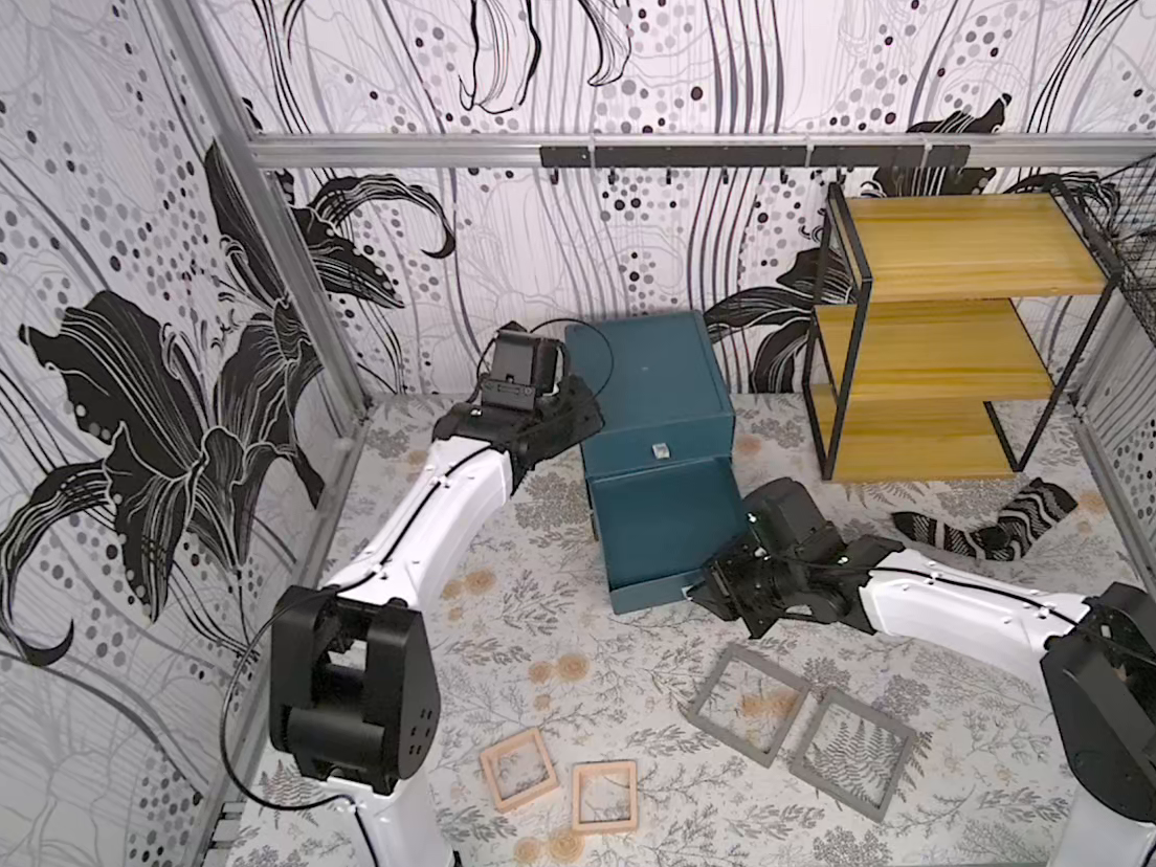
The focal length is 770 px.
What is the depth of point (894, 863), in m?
0.803
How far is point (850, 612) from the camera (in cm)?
66.6
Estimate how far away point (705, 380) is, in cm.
95.8
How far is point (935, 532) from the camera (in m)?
1.035
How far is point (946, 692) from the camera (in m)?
0.919
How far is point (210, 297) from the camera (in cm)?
89.3
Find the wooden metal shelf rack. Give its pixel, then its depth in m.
(948, 333), 1.081 m
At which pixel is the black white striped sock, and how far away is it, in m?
(1042, 502), 1.075 m
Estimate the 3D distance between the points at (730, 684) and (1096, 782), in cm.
47.6
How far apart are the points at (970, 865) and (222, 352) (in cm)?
102.6
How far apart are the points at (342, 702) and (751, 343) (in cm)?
85.2
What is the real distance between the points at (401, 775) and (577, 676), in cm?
44.2
